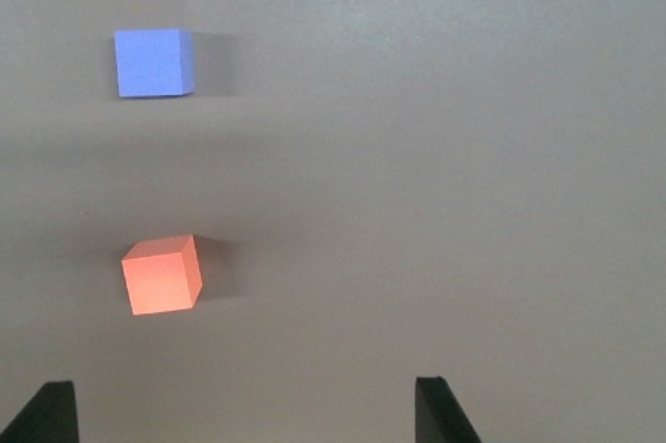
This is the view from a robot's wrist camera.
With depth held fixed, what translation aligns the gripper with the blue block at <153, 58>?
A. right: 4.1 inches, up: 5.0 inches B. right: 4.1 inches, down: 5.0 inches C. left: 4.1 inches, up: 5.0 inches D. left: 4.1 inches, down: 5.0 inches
C.
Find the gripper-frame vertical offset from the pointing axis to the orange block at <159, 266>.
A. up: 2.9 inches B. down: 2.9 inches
B.
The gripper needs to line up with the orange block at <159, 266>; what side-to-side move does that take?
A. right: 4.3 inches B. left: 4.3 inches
B.
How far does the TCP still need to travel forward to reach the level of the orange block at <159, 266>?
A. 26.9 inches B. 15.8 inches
B.
